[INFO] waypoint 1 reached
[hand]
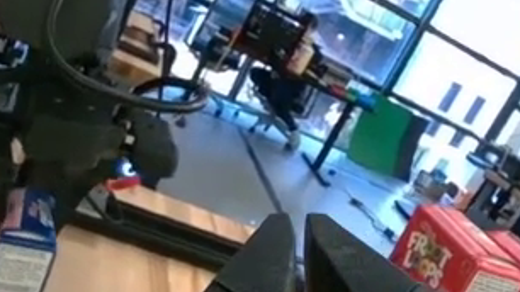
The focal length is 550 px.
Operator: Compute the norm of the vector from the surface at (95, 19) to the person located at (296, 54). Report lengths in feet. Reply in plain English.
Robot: They're about 11.6ft apart.
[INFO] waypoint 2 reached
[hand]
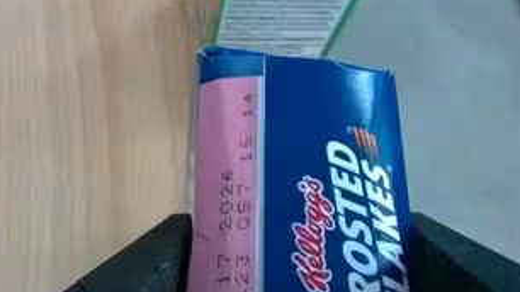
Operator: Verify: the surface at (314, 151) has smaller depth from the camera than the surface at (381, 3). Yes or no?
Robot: Yes
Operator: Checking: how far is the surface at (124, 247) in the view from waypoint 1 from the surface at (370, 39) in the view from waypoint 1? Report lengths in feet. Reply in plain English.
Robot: Close to 13.6ft.
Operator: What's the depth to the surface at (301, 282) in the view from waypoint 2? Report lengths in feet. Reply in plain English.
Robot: The surface at (301, 282) in the view from waypoint 2 sits about 0.3ft away.
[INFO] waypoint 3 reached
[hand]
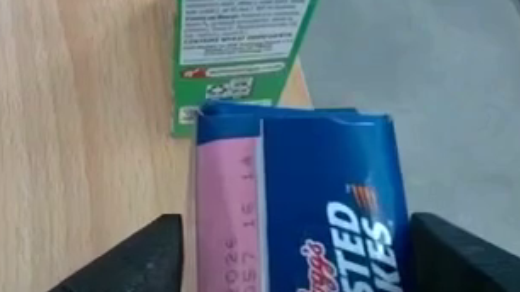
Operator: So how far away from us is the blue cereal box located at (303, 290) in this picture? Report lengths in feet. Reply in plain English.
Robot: 0.3ft or so.
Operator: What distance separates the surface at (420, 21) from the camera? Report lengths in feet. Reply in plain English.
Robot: About 5.1ft from the camera.
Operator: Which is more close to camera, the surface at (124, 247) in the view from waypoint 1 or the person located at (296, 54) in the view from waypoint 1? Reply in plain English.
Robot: Should be the surface at (124, 247) in the view from waypoint 1.
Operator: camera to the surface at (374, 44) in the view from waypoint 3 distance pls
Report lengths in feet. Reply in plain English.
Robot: It's roughly 4.9ft from the lens.
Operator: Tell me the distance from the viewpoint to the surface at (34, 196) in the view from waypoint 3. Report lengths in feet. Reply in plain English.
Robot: Close to 0.7ft.
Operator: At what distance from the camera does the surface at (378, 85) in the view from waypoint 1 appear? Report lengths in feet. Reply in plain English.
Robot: Roughly 15.3ft from the viewpoint.
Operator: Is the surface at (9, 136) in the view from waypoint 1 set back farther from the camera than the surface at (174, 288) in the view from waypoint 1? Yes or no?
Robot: No
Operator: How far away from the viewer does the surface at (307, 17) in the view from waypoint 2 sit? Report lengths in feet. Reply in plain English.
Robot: It's about 0.6ft away.
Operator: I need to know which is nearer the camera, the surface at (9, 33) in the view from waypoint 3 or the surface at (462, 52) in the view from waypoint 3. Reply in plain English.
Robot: That would be the surface at (9, 33) in the view from waypoint 3.
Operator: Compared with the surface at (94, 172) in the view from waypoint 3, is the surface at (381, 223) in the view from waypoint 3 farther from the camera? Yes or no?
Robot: No
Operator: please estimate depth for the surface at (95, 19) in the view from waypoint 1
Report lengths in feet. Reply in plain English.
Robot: Close to 1.0ft.
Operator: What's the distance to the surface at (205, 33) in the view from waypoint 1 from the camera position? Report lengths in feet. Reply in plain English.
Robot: The camera is 12.8ft from the surface at (205, 33) in the view from waypoint 1.
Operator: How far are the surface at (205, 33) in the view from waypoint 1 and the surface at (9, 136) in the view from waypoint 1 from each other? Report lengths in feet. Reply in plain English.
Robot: Straight line: 11.9ft.
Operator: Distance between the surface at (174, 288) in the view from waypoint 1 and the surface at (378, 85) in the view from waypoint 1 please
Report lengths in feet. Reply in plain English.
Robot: 13.8ft or so.
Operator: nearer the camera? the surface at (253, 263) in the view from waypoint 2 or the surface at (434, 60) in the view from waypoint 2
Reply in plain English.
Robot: the surface at (253, 263) in the view from waypoint 2
